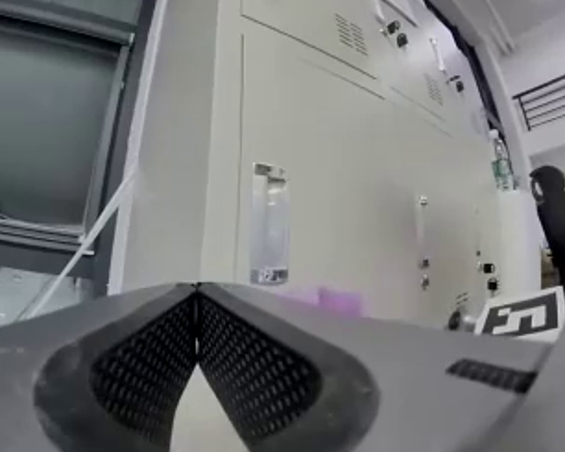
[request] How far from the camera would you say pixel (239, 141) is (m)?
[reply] Depth: 0.245 metres.
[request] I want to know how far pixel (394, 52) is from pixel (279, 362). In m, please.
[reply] That's roughly 0.584 metres.
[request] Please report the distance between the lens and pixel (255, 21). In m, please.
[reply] 0.268 metres or so.
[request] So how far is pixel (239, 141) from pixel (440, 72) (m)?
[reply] Around 0.673 metres, point to point.
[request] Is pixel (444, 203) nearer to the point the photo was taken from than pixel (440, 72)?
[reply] Yes.
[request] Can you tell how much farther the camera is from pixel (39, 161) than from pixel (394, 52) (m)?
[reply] I'd say 0.214 metres.
